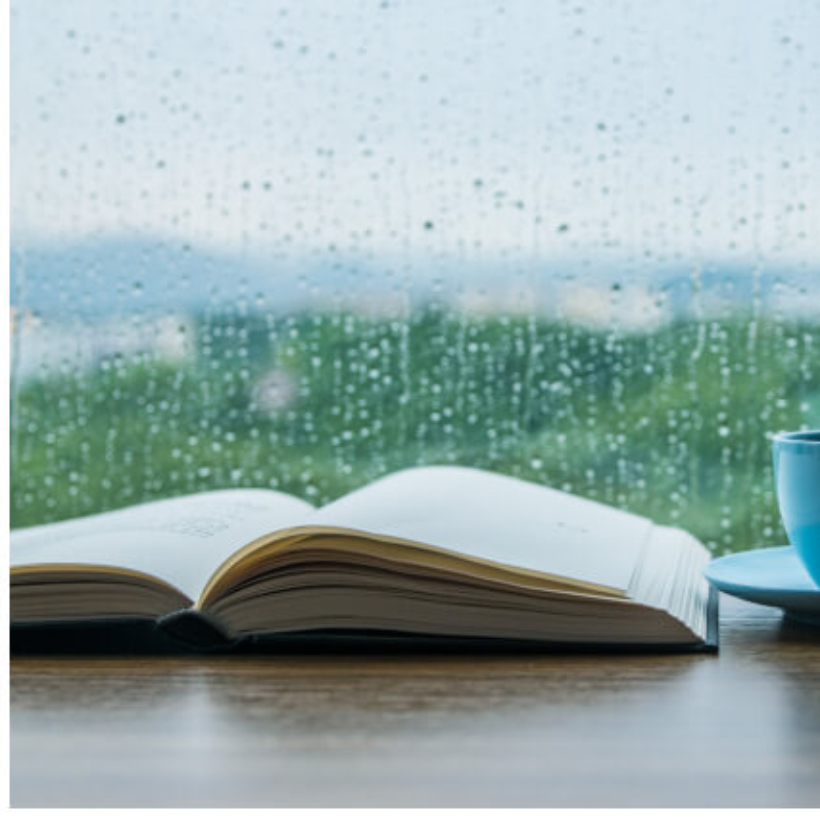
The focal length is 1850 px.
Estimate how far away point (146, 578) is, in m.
0.687
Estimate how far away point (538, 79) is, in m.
1.001
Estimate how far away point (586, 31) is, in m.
0.998
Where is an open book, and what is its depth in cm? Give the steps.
Position in the image: (375, 565)
Endpoints: (12, 559), (703, 565)
Apparent size = √((703 - 12)² + (565 - 559)²) = 691 px
Real size ≈ 25.7 cm
Depth = focal length × real size / apparent size = 1850 × 25.7 / 691 = 68.8 cm
